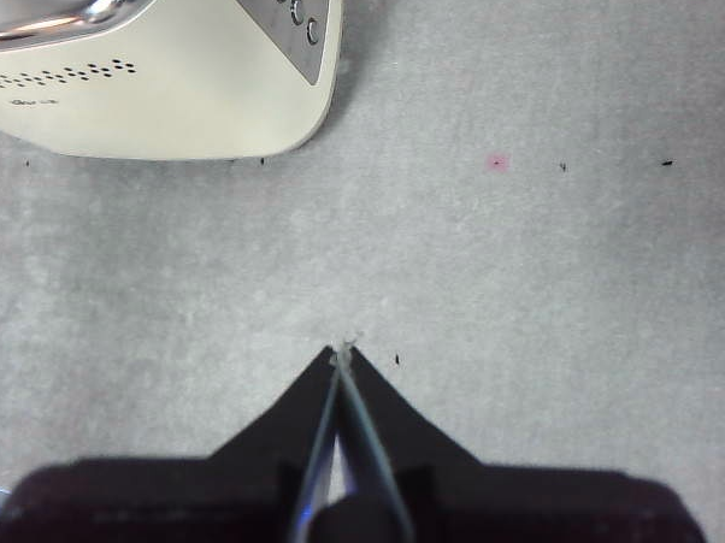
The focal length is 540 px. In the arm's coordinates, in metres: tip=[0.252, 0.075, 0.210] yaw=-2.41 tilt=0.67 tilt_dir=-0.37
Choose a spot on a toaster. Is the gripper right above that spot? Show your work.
Toaster: at (136, 74)
Going straight down, the gripper lands at: (462, 368)
Offset right in the picture: about -0.119 m
Offset up in the picture: about 0.127 m
Picture right, in the arm's axes = (cos(yaw), sin(yaw)) = (cos(-2.41), sin(-2.41)) = (-0.744, -0.668)
Picture up, in the arm's axes = (-sin(yaw), cos(yaw)) = (0.668, -0.744)
Move = offset right * picture right + offset up * picture up = -0.119 * (-0.744, -0.668) + 0.127 * (0.668, -0.744) = (0.173, -0.015) m
New position = tip + move = (0.252, 0.075) + (0.173, -0.015) = (0.425, 0.060) m
Distance to move = sqrt(0.173^2 + (-0.015)^2) = 0.174 m
Lined up (within 0.02 m)? 0.174 >= 0.02, so no
